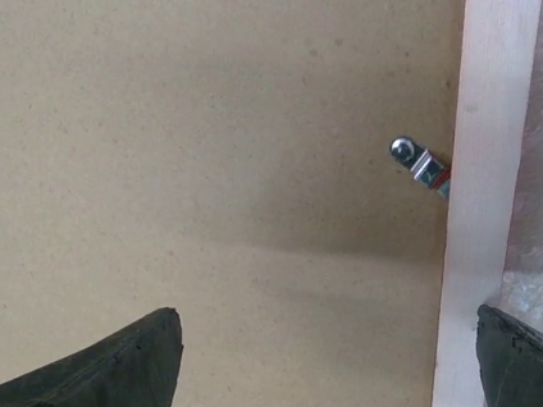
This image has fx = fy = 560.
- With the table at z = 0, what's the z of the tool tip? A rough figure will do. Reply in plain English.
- The drop is 33 millimetres.
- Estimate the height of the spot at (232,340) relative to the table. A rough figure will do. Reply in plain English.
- Its height is 0 millimetres.
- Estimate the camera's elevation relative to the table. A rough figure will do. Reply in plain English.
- The camera is at 150 millimetres.
